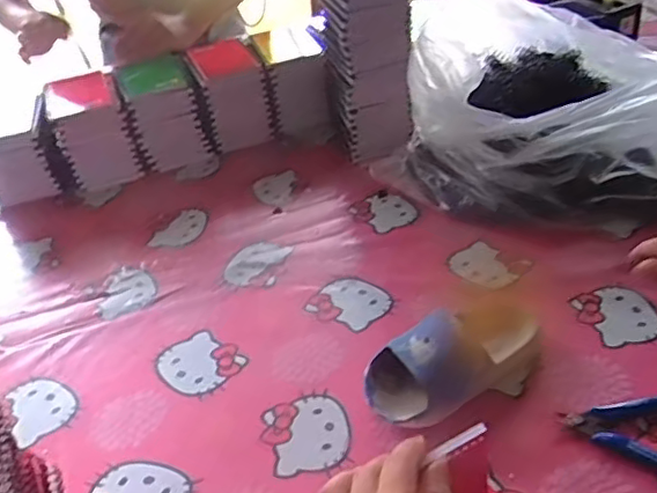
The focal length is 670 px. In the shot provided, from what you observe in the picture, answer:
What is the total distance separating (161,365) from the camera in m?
0.657

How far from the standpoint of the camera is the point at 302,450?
0.555 metres

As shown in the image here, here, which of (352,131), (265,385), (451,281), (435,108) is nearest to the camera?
(265,385)

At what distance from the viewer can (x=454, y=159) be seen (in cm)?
78.8

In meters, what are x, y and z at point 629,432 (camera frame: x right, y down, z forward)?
(0.244, 0.150, 0.530)

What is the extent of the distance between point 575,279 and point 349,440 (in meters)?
0.296

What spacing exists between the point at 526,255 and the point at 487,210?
0.071 metres

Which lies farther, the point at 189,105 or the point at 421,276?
the point at 189,105

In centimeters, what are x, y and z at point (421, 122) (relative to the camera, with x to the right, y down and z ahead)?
(11.7, -15.6, 83.0)

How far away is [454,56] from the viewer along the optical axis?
2.673 ft

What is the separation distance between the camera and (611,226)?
730 millimetres

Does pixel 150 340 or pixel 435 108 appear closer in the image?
pixel 150 340

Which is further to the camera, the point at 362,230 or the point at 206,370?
the point at 362,230

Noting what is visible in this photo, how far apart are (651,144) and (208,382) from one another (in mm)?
555

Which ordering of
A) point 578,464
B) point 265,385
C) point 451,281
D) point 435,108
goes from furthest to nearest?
point 435,108 > point 451,281 > point 265,385 > point 578,464

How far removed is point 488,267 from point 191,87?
0.482 m

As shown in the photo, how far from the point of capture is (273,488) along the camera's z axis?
20.88 inches

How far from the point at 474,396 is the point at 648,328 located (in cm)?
18.8

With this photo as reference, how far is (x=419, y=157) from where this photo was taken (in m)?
0.858

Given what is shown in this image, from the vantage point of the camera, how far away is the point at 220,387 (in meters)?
0.626

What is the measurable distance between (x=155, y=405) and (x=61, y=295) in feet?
0.735

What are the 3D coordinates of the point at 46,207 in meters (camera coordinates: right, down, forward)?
(-0.383, -0.053, 0.921)

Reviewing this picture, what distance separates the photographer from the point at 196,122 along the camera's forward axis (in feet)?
3.083
